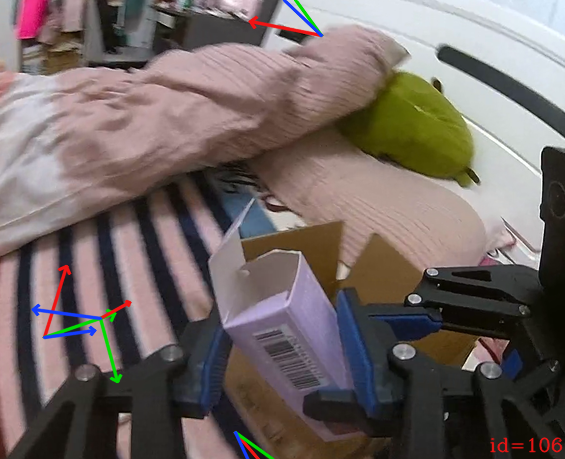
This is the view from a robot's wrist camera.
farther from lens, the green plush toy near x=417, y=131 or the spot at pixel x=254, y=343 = the green plush toy near x=417, y=131
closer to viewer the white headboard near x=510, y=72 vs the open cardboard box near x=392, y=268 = the open cardboard box
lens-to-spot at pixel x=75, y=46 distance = 1608 mm
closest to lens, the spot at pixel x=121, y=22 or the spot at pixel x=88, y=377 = the spot at pixel x=88, y=377
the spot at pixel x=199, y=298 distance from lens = 377 mm
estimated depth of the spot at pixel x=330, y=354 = 102 mm
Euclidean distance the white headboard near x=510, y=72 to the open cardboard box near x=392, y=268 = 662 mm
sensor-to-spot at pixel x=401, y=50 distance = 578 mm
